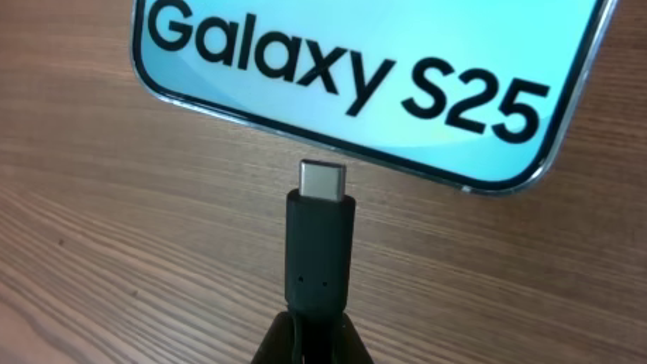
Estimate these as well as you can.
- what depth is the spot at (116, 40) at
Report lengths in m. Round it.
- 0.40 meters
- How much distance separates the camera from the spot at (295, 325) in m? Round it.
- 0.09 meters
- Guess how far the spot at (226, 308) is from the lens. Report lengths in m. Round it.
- 0.33 meters
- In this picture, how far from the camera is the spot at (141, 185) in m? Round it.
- 0.38 meters
